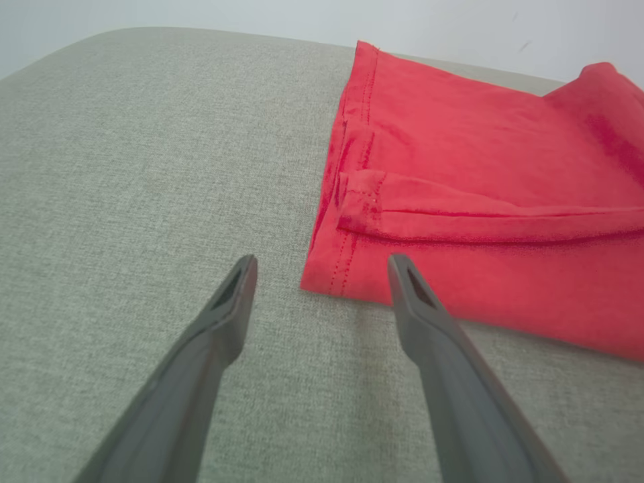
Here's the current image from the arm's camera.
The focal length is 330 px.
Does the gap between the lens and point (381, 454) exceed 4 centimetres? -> yes
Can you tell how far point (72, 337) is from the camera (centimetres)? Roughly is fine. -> approx. 13 centimetres
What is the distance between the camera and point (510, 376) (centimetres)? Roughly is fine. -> approx. 13 centimetres
